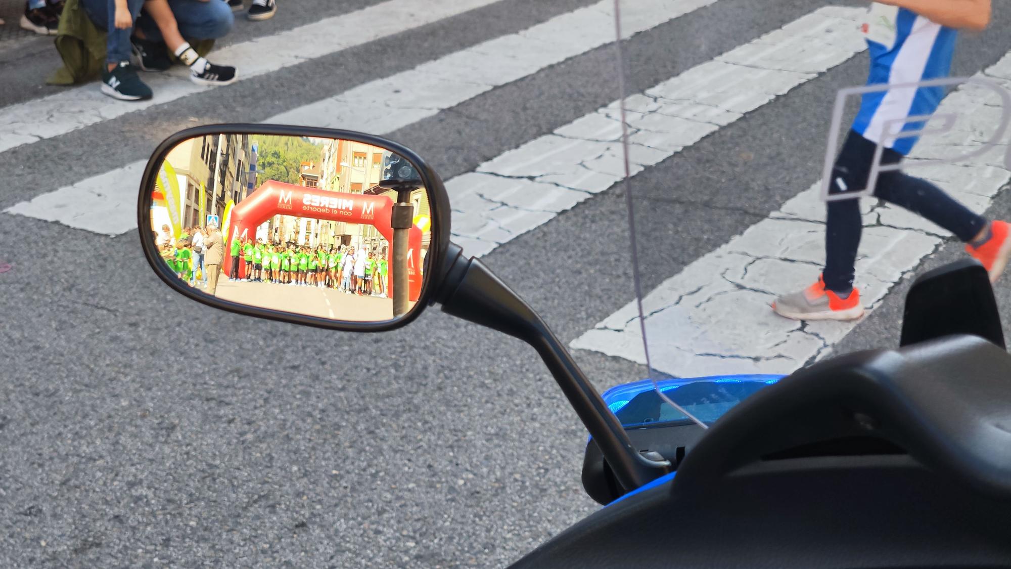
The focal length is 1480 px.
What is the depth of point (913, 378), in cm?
53.8
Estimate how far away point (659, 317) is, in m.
0.772
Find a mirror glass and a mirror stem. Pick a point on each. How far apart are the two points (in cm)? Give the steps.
Mirror glass: pixel (293, 225), depth ≈ 76.2 cm
Mirror stem: pixel (533, 330), depth ≈ 75.7 cm
Difference across the image ≈ 13.4 cm
Depth difference = 76.2 − 75.7 = 0.5 cm
Distance = √(difference across the image² + depth difference²) = √(13.4² + 0.5²) = 13.4 cm
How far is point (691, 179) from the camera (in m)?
0.714
